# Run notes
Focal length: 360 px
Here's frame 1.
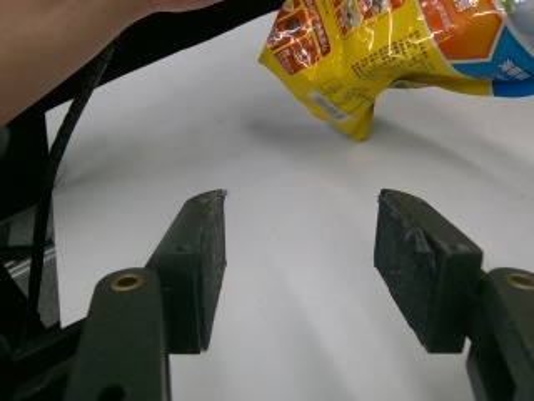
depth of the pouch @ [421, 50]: 18.5 centimetres
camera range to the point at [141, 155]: 32.6 centimetres
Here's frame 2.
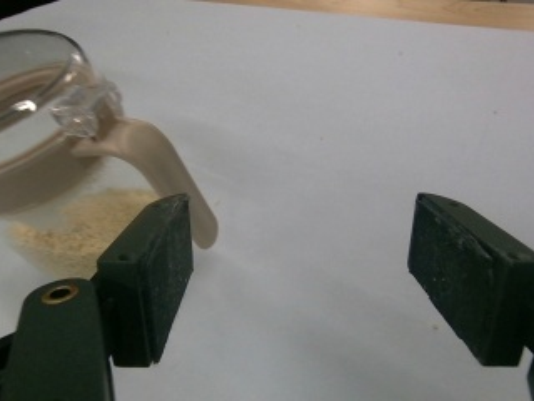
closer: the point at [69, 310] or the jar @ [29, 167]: the point at [69, 310]
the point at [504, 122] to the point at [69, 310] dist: 24.8 centimetres
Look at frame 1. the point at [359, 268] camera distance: 20.0 centimetres
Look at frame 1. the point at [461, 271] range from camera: 6.9 centimetres
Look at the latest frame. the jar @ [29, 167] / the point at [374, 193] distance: 16.3 centimetres
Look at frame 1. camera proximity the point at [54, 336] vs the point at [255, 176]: the point at [54, 336]
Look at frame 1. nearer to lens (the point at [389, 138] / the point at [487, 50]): the point at [487, 50]
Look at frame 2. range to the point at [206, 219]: 17.8 centimetres
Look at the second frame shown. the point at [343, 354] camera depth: 15.3 centimetres
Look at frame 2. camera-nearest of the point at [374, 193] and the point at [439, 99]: the point at [374, 193]
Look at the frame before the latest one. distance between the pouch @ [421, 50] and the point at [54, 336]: 19.6 centimetres
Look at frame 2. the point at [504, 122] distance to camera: 21.9 centimetres
